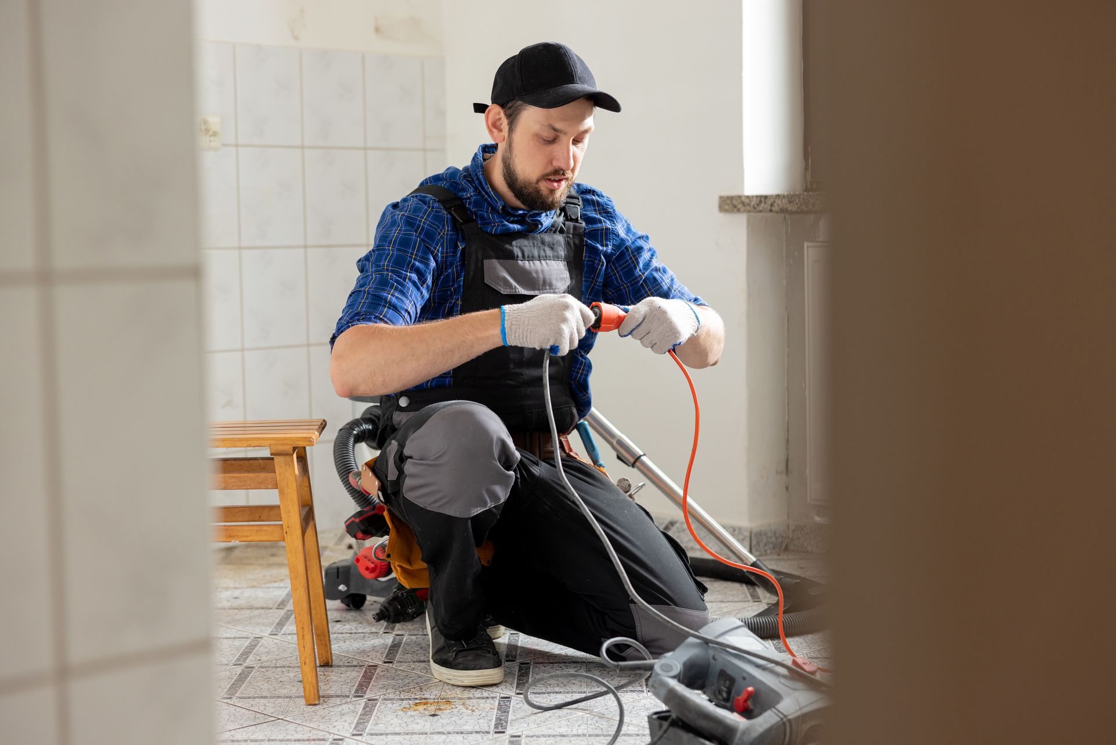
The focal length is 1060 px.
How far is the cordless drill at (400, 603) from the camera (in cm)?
214.5
